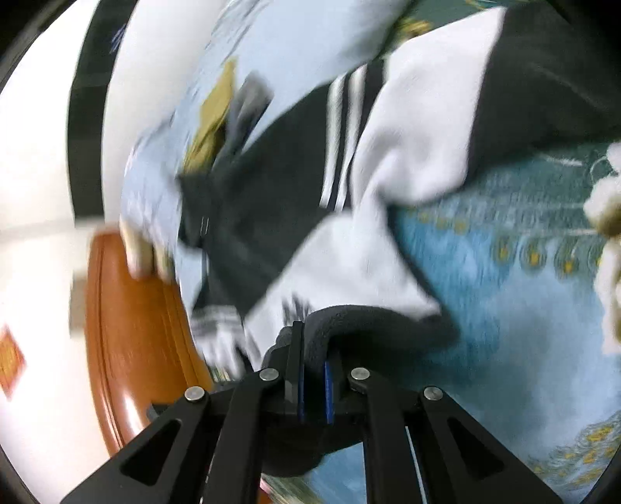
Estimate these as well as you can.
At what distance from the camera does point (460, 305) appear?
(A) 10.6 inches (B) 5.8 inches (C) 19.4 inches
B
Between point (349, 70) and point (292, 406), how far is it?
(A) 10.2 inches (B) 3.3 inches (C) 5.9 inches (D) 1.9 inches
A
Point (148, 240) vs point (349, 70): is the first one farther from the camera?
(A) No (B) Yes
B
